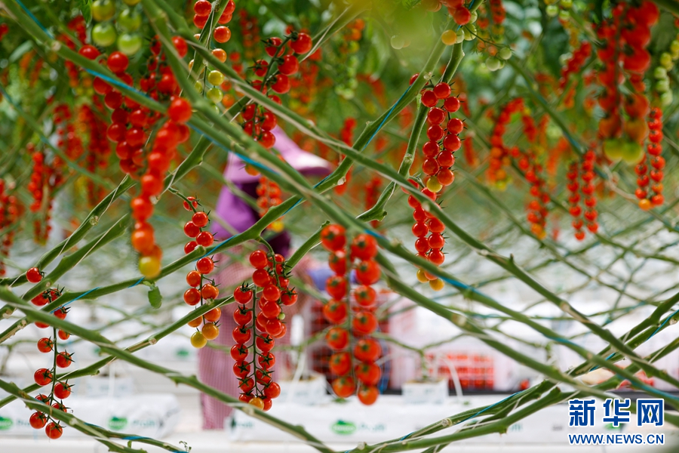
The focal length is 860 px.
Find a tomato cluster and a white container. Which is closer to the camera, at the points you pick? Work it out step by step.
Tomato cluster: pixel (352, 315), depth ≈ 120.6 cm
White container: pixel (425, 392), depth ≈ 228.6 cm
Depths: 120.6 < 228.6
Closer: tomato cluster
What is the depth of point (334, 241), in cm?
117.7
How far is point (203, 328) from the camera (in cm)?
134.5
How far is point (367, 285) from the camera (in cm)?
118.0
